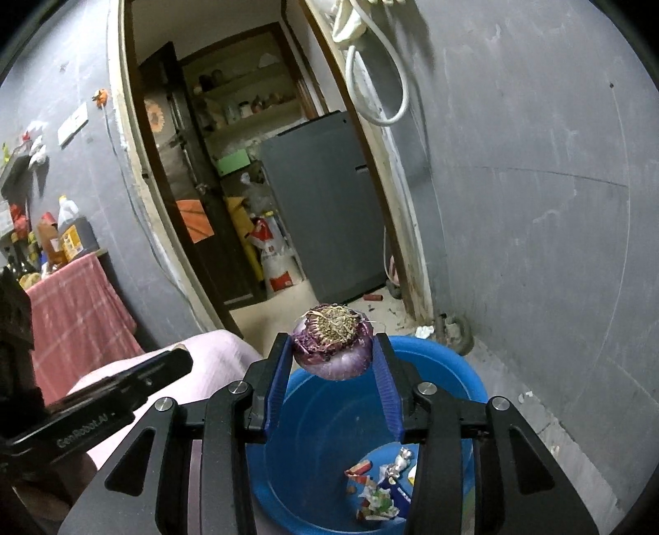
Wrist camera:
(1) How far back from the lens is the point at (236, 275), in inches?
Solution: ~61.1 inches
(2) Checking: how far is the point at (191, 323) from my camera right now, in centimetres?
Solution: ~74.6 centimetres
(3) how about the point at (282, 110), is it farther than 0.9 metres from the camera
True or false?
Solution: True
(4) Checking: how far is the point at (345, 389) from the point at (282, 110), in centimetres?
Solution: ~195.4 centimetres
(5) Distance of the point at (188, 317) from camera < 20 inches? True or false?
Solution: False
